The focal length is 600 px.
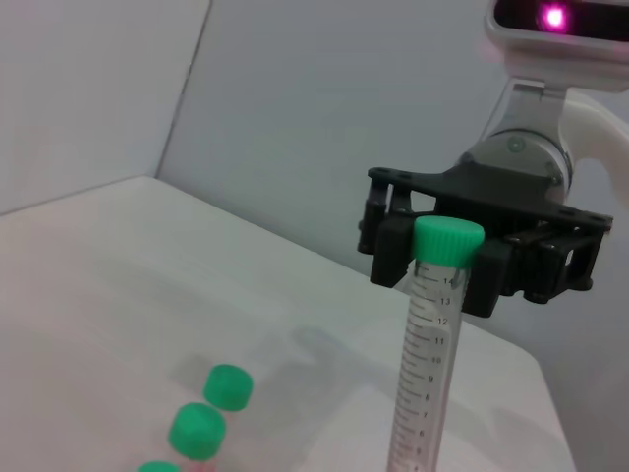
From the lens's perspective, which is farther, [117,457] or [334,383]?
[334,383]

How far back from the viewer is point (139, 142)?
0.771 m

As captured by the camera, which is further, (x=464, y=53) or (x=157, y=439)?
(x=464, y=53)

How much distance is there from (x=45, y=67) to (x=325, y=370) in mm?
366

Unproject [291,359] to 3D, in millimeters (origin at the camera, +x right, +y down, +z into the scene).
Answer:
(-15, 110, 546)

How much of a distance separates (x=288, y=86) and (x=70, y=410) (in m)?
0.530

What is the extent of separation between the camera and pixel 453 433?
0.544 meters

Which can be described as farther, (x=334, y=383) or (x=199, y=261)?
(x=199, y=261)

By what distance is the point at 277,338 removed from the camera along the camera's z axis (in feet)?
1.870

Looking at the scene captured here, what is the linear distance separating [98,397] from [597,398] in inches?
26.53

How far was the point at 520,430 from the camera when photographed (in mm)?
602

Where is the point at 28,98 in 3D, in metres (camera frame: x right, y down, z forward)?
(-0.242, -0.121, 0.524)

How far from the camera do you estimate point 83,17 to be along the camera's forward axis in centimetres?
54.1

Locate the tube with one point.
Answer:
(429, 374)

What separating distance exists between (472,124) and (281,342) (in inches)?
15.07

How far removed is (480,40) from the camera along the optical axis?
726mm

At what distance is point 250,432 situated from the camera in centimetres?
43.0

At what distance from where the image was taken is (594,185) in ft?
2.412
